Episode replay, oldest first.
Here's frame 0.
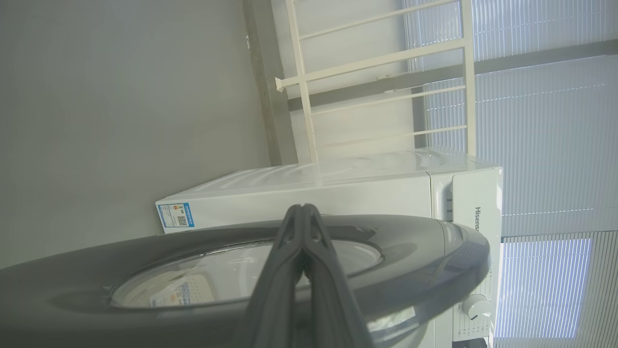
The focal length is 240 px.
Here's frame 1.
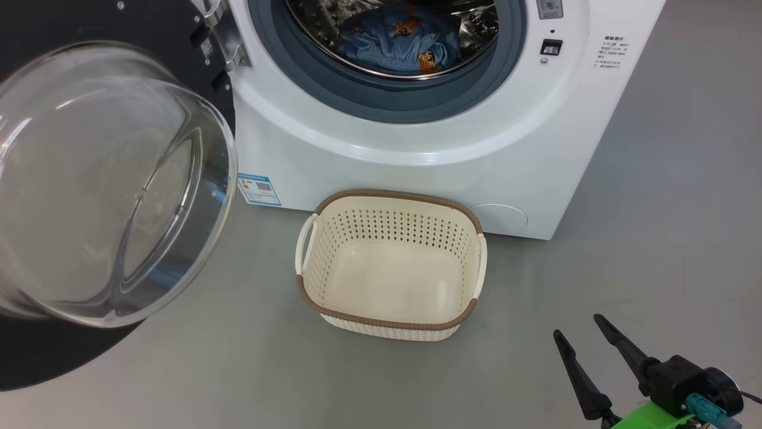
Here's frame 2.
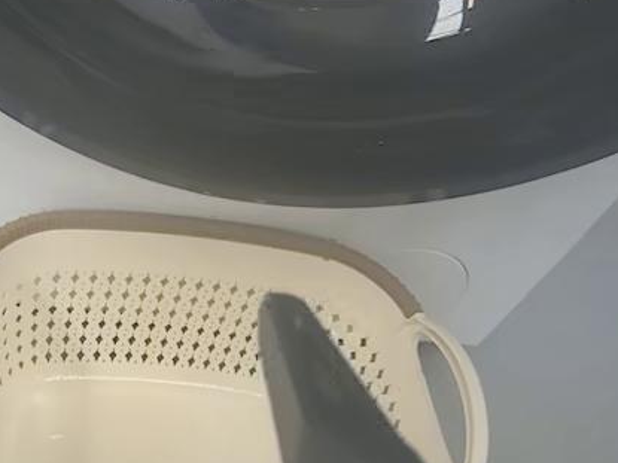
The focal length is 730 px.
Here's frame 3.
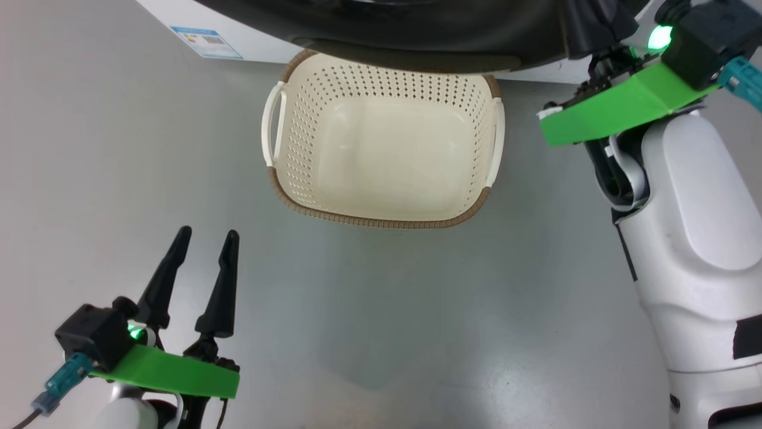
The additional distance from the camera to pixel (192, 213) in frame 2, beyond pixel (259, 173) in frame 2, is 3.0 inches.
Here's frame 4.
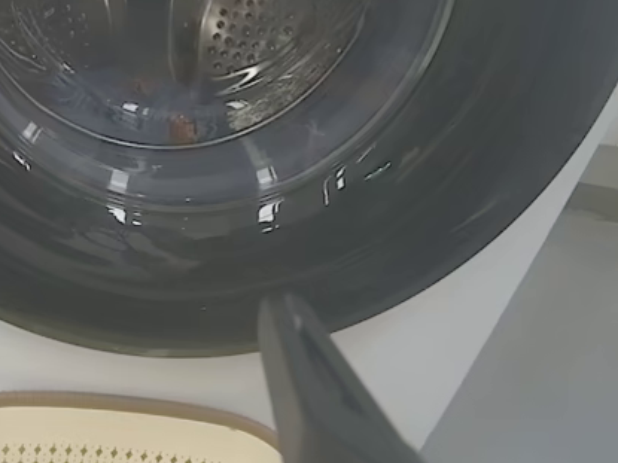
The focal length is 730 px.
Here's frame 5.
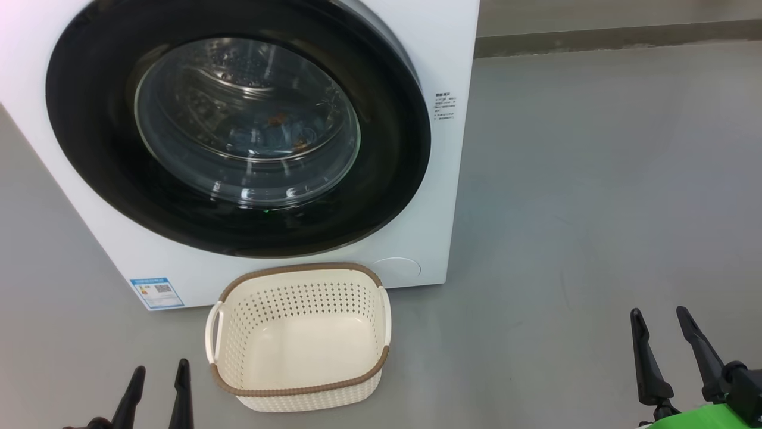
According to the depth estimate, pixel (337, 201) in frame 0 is 16.8 inches from the camera.
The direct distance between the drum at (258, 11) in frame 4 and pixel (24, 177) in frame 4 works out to 6.7 inches.
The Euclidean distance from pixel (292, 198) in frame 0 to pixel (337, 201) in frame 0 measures 3.5 inches.
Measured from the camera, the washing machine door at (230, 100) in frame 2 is 13.3 inches away.
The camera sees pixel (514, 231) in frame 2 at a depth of 20.1 inches.
